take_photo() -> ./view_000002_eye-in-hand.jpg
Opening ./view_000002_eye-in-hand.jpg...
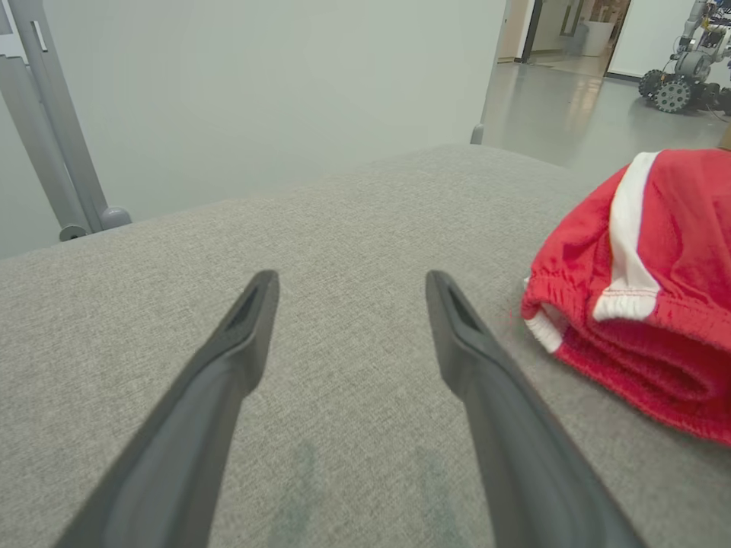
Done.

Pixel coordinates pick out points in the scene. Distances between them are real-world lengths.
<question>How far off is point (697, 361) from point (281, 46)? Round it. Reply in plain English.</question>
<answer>Estimated: 66 cm.</answer>
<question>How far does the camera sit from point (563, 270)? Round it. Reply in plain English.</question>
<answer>Roughly 20 cm.</answer>
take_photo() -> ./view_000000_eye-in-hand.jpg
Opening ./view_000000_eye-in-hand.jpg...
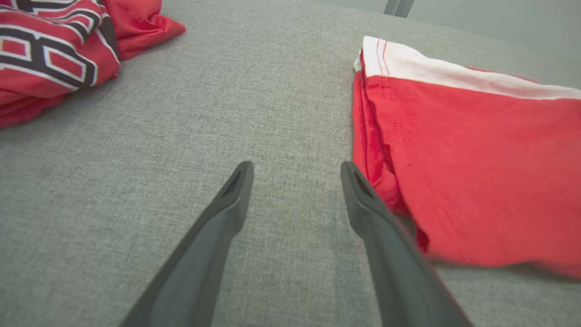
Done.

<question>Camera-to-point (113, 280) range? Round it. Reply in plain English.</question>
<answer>I'd estimate 9 cm.</answer>
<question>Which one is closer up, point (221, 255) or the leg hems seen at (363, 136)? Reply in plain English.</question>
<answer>Looks like point (221, 255).</answer>
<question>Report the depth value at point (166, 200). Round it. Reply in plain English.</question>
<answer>I'd estimate 11 cm.</answer>
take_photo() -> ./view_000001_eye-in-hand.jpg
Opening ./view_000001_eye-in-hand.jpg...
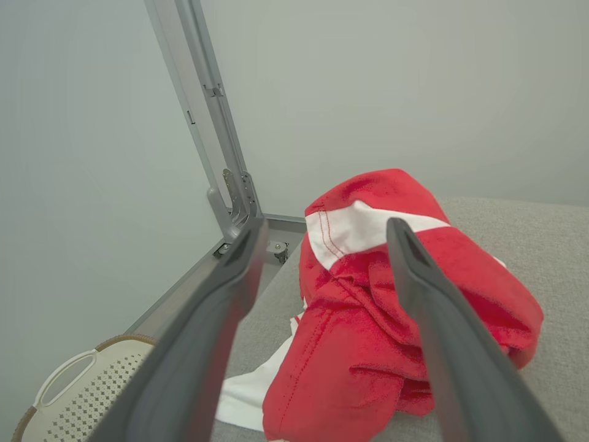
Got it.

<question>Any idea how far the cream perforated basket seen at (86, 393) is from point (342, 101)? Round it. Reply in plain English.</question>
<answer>Best guess: 76 cm.</answer>
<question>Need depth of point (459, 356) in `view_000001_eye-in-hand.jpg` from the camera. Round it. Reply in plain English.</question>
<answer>Approximately 6 cm.</answer>
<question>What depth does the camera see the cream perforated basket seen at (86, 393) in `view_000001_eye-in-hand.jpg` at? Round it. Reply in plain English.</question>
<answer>Around 54 cm.</answer>
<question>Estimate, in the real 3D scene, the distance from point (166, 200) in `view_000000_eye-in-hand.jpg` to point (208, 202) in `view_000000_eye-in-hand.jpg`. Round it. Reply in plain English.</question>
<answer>roughly 2 cm</answer>
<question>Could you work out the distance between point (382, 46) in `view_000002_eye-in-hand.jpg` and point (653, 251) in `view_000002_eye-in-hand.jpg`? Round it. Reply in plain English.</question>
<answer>About 69 cm.</answer>
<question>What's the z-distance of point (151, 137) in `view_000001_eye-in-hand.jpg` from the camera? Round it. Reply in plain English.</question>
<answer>Point (151, 137) in `view_000001_eye-in-hand.jpg` sits about 70 cm away.</answer>
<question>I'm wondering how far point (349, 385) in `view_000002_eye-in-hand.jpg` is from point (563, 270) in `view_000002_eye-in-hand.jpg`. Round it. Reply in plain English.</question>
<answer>Roughly 13 cm.</answer>
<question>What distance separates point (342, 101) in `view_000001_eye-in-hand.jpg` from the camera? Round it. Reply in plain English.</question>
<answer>Point (342, 101) in `view_000001_eye-in-hand.jpg` sits about 68 cm away.</answer>
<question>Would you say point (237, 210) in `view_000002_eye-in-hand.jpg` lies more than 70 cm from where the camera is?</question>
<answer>no</answer>
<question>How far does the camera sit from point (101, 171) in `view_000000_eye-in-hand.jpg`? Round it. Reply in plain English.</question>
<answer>Around 11 cm.</answer>
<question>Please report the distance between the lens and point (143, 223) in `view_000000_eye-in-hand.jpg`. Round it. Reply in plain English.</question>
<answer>Estimated at 10 cm.</answer>
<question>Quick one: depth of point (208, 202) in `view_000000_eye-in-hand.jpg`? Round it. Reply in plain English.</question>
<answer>Close to 11 cm.</answer>
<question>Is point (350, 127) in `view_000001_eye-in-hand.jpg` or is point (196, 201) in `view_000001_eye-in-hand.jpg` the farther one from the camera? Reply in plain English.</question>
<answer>Probably point (196, 201) in `view_000001_eye-in-hand.jpg`.</answer>
